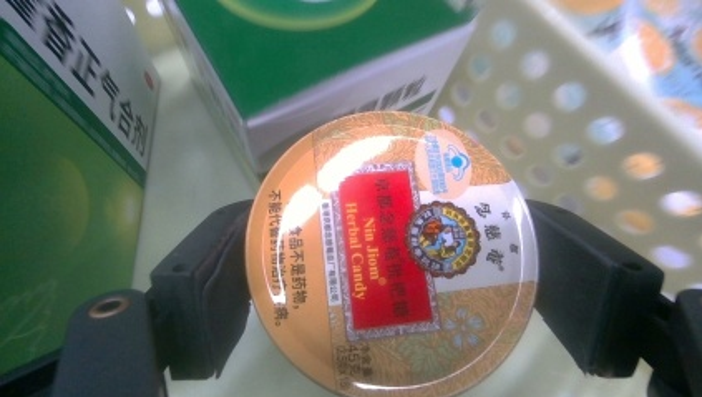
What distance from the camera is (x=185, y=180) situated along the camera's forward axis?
15.6 cm

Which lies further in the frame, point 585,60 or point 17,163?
point 585,60

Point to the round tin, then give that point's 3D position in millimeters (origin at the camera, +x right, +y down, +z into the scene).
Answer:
[390, 253], at (8, 10, 68)

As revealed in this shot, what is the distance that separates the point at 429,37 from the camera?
10.2 centimetres

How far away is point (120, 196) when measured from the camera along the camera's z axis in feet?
0.380

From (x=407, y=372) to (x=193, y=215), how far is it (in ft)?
0.387

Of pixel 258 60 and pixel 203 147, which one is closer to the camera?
pixel 258 60

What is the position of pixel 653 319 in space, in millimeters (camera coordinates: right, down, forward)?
(55, 22, 65)

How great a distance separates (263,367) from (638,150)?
142 mm

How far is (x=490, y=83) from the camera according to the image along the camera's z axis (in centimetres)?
13.5

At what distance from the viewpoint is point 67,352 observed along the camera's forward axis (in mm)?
49

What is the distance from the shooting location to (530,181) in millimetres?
145

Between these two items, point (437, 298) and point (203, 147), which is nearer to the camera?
point (437, 298)

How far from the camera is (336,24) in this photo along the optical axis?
0.097 metres

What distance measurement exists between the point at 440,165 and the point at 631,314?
1.75 inches

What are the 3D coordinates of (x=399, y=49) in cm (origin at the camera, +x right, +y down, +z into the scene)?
(1.3, -4.1, 9.8)

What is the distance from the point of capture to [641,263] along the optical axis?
2.60 inches
